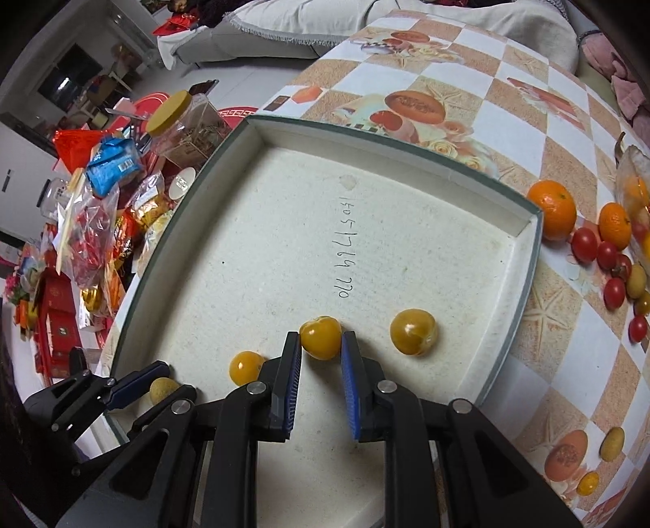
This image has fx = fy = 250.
The z-distance from the camera to the yellow cherry tomato at column 321, row 336 is 0.116 m.
The shallow white box at column 284, row 227 is at a depth of 0.160 m.
The distance from the camera to the surface at column 148, row 233 comes out to 0.368 m.
From the camera, the surface at column 440, row 107 is more distant than the surface at column 325, row 448 by 0.035 m.
